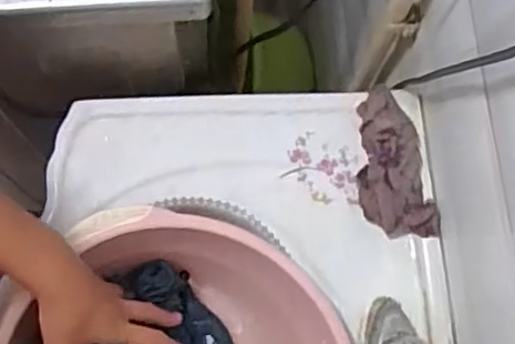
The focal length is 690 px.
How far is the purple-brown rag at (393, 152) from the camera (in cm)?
64.3
